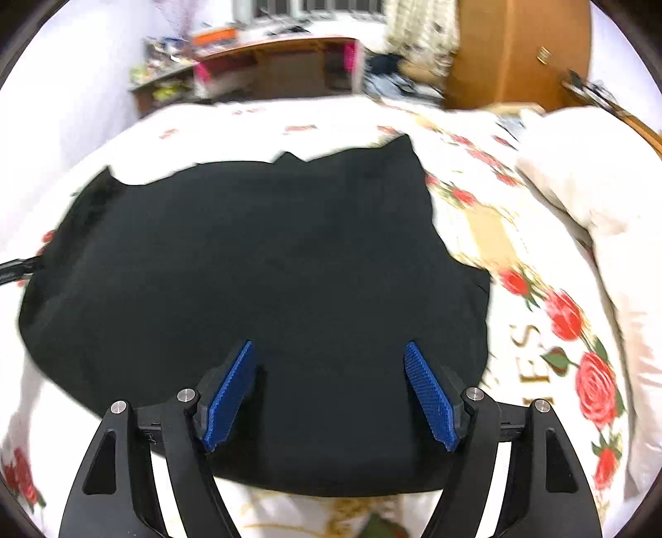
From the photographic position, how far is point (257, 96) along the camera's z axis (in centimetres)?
134.0

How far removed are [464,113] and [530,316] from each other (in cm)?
99.3

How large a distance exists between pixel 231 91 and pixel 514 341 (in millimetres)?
1756

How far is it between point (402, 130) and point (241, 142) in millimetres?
433

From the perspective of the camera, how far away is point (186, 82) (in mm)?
1142

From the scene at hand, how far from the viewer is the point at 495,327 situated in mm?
236

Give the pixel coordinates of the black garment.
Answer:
[257, 265]

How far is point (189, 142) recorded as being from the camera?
0.573 m

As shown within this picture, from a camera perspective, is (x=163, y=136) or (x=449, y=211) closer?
(x=449, y=211)

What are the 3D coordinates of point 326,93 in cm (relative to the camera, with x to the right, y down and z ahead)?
(-1.6, -108.7, 121.5)

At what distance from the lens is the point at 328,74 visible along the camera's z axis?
1132 mm

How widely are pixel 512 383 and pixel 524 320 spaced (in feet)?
0.290

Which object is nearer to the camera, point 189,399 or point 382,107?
point 189,399

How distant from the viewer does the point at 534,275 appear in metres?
0.284

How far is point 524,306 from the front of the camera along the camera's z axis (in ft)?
0.829

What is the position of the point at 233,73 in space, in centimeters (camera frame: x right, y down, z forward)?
(-56.6, -120.2, 106.0)

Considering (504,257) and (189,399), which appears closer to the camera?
(189,399)

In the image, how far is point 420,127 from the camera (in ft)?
2.106
